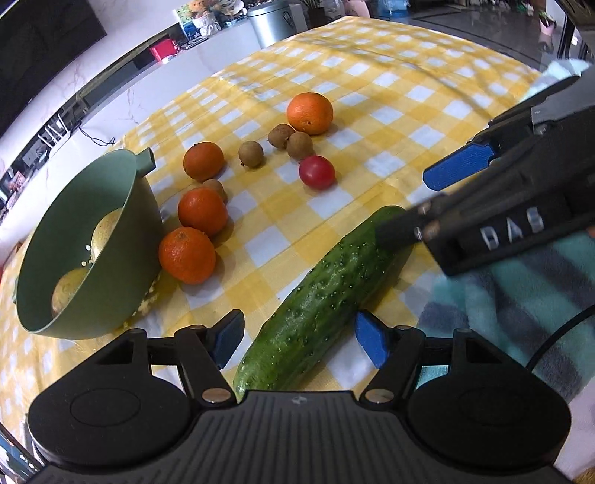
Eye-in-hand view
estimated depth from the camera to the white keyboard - not visible
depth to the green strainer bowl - 192 mm
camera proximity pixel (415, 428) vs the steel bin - pixel (415, 428)
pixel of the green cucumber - (319, 298)
